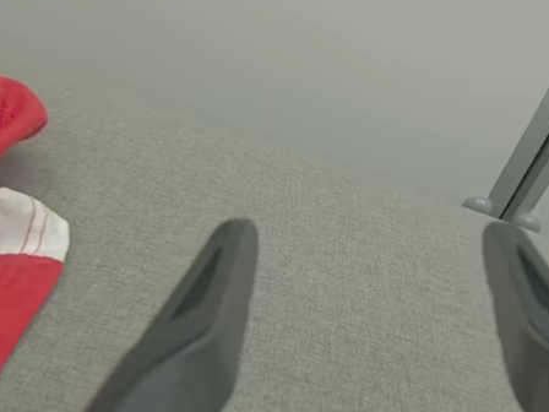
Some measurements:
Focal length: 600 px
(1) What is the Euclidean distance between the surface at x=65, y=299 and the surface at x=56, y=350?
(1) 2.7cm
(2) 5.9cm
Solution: 1
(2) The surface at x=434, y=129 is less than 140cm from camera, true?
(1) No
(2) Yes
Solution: 2
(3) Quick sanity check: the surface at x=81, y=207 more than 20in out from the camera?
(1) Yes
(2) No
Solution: 2
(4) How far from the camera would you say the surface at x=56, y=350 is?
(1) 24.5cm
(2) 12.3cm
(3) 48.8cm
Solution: 1
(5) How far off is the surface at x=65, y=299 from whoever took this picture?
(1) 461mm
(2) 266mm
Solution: 2
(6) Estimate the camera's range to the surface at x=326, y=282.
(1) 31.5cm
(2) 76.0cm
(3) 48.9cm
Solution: 1
